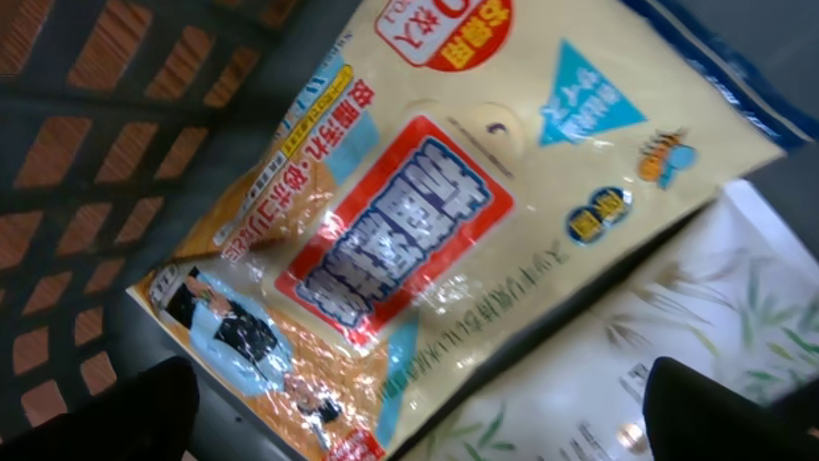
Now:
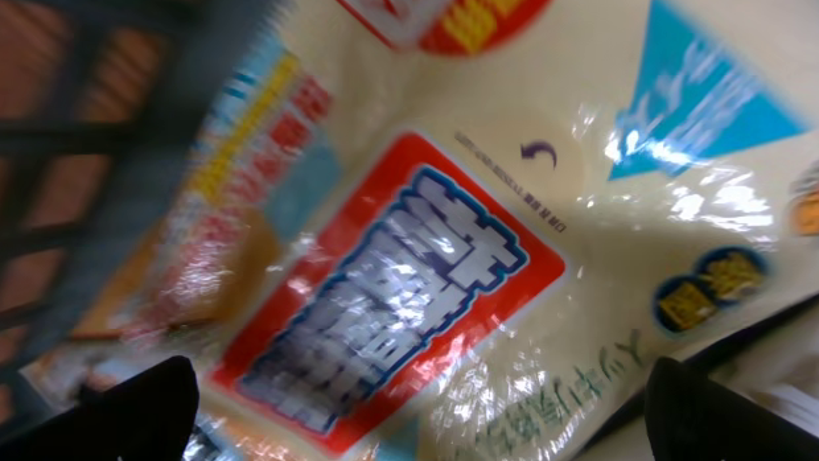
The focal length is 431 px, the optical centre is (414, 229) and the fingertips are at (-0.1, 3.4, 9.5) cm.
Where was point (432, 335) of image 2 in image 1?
[431, 251]
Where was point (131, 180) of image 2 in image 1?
[220, 145]
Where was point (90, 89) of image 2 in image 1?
[215, 84]
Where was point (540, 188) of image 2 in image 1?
[498, 151]
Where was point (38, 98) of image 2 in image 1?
[183, 88]
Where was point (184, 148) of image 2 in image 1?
[274, 124]
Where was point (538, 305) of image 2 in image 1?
[497, 228]
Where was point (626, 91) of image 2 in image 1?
[546, 94]
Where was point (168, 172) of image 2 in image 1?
[248, 139]
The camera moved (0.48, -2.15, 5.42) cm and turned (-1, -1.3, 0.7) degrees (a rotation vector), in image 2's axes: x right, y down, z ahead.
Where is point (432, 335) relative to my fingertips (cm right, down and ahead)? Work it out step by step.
In image 1: (431, 251)
Lens distortion: small
Without the rotation = (431, 251) rotated by (1, 1.3, -0.7) degrees = (441, 243)
Disparity in y = 243 - 335 = -92 px
Pixels from centre = 243 - 229 = 14 px
Depth = (focal length × move down - pixels from centre × move ahead) / disparity = (431 × (-2.15) - 14 × 5.42) / (-92) = (-926.65 - 75.88) / (-92) = -1002.53 / (-92) = 10.9 cm
Right of the camera = (x - centre x) × depth / focal length = (432 - 414) × 10.9 / 431 = 0.5 cm
Down from the camera = (y - centre y) × depth / focal length = (335 - 229) × 10.9 / 431 = 2.7 cm
Offset = (right, down, depth) - fingertips = (0.5, 2.7, 10.9) - (-0.1, 3.4, 9.5) = (0.6, -0.7, 1.4) cm
Is that point where the fingertips would close? no
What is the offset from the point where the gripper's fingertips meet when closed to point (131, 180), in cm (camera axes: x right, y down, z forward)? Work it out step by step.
In image 1: (220, 145)
Lens distortion: small
Without the rotation = (220, 145) rotated by (1, 1.3, -0.7) degrees = (230, 140)
Disparity in x = 230 - 131 = 99 px
Pixels from centre = 230 - 414 = -184 px
Depth = (focal length × move right - pixels from centre × move ahead) / disparity = (431 × 0.48 - (-184) × 5.42) / 99 = (206.88 - (-997.28)) / 99 = 1204.16 / 99 = 12.2 cm
Right of the camera = (x - centre x) × depth / focal length = (131 - 414) × 12.2 / 431 = -8.0 cm
Down from the camera = (y - centre y) × depth / focal length = (180 - 229) × 12.2 / 431 = -1.4 cm
Offset = (right, down, depth) - fingertips = (-8.0, -1.4, 12.2) - (-0.1, 3.4, 9.5) = (-7.9, -4.8, 2.7) cm
Is that point where the fingertips would close? no
